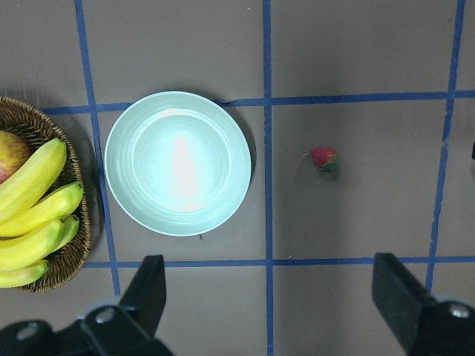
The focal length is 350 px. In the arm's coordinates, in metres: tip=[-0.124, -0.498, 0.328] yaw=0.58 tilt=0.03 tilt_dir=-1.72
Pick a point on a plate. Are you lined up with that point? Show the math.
Plate: at (177, 157)
Spot straight below the gripper: (262, 151)
Error right in the image ≈ -0.117 m
Error up in the image ≈ -0.007 m
Image right, in the arm's axes = (cos(yaw), sin(yaw)) = (cos(0.58), sin(0.58)) = (0.836, 0.548)
Image up, in the arm's axes = (-sin(yaw), cos(yaw)) = (-0.548, 0.836)
Move = error right × image right + error up × image up = -0.117 × (0.836, 0.548) + (-0.007) × (-0.548, 0.836) = (-0.094, -0.070) m
Goal = tip + move = (-0.124, -0.498) + (-0.094, -0.070) = (-0.218, -0.568) m
Length of the move = √((-0.094)² + (-0.070)²) = 0.117 m
Lined up (within 0.02 m)? 0.117 ≥ 0.02, so no
